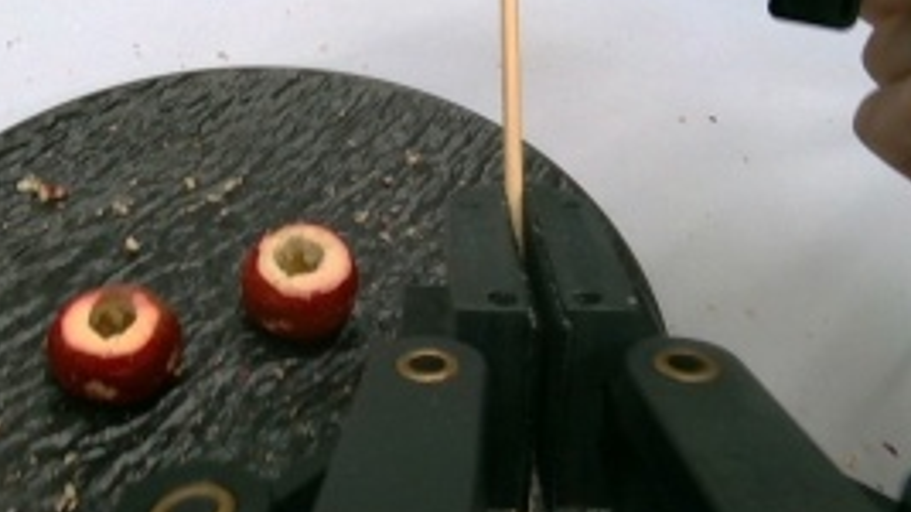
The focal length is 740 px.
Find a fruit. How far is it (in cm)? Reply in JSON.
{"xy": [298, 267], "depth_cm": 20.0}
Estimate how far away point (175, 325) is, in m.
0.18
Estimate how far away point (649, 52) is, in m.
0.35
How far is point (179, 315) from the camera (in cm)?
19.9
